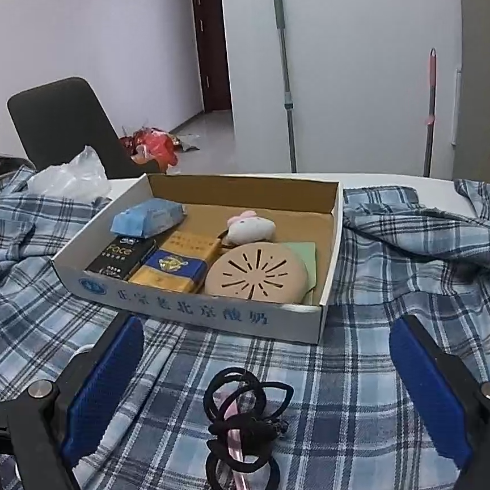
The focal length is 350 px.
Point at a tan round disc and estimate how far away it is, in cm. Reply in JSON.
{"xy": [257, 273], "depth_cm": 27.7}
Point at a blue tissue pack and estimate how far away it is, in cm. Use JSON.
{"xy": [147, 219], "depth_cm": 33.1}
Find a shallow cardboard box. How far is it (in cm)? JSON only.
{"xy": [203, 306], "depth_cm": 23.9}
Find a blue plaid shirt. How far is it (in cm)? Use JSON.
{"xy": [379, 400], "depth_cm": 18.9}
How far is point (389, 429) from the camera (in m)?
0.169
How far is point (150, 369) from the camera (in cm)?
21.7
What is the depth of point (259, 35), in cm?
125.4
